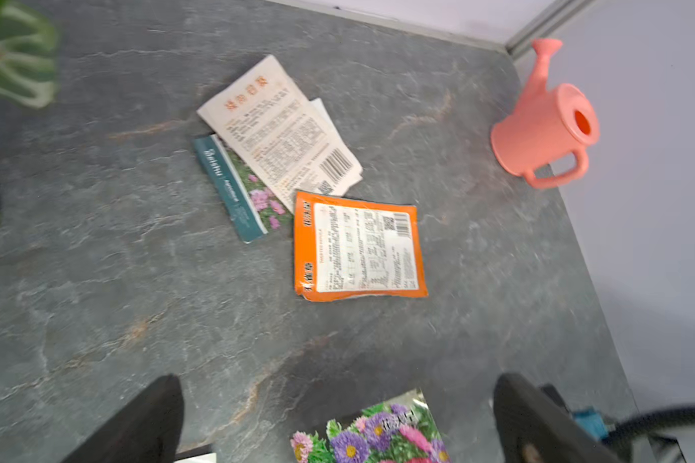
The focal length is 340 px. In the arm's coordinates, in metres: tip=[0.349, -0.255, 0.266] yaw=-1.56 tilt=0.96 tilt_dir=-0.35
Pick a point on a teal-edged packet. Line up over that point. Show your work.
Teal-edged packet: at (233, 191)
Going straight down, the gripper lands at: (204, 369)
Gap right in the image ≈ 0.006 m
Gap up in the image ≈ 0.157 m
Image right, in the arm's axes = (cos(yaw), sin(yaw)) = (cos(-1.56), sin(-1.56)) = (0.011, -1.000)
Image up, in the arm's axes = (-sin(yaw), cos(yaw)) = (1.000, 0.011)
Move = gap right × image right + gap up × image up = 0.006 × (0.011, -1.000) + 0.157 × (1.000, 0.011) = (0.157, -0.004) m
Target = tip + move = (0.349, -0.255) + (0.157, -0.004) = (0.506, -0.259) m
Length of the move = √(0.157² + (-0.004)²) = 0.157 m
Lined up before moving (within 0.02 m)? 0.157 ≥ 0.02, so no
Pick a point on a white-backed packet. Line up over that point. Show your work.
White-backed packet: at (279, 130)
Going straight down, the gripper lands at: (204, 369)
Gap right in the image ≈ 0.048 m
Gap up in the image ≈ 0.236 m
Image right, in the arm's axes = (cos(yaw), sin(yaw)) = (cos(-1.56), sin(-1.56)) = (0.011, -1.000)
Image up, in the arm's axes = (-sin(yaw), cos(yaw)) = (1.000, 0.011)
Move = gap right × image right + gap up × image up = 0.048 × (0.011, -1.000) + 0.236 × (1.000, 0.011) = (0.237, -0.045) m
Target = tip + move = (0.349, -0.255) + (0.237, -0.045) = (0.586, -0.300) m
Length of the move = √(0.237² + (-0.045)²) = 0.241 m
Lined up before moving (within 0.02 m)? 0.241 ≥ 0.02, so no
